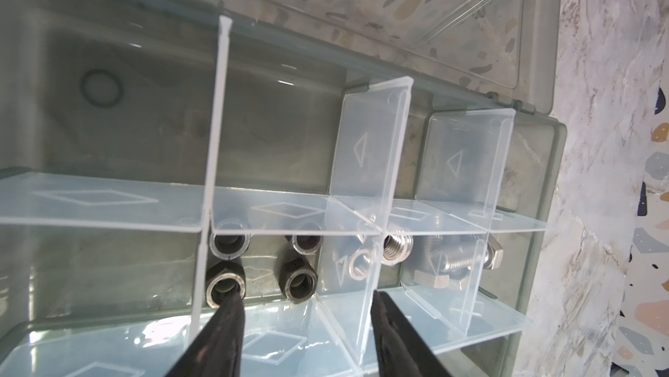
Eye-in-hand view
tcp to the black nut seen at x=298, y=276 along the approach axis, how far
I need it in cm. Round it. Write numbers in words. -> Five centimetres
